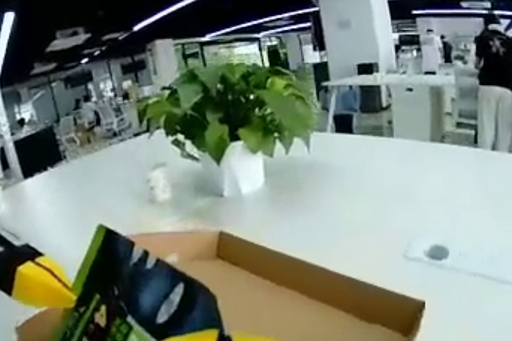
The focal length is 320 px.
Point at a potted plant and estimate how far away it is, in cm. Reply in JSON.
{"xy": [228, 114], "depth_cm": 60.9}
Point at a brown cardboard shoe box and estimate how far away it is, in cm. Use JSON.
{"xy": [351, 326], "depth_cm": 28.2}
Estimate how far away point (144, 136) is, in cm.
176.3
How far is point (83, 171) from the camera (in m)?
1.272
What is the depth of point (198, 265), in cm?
41.9
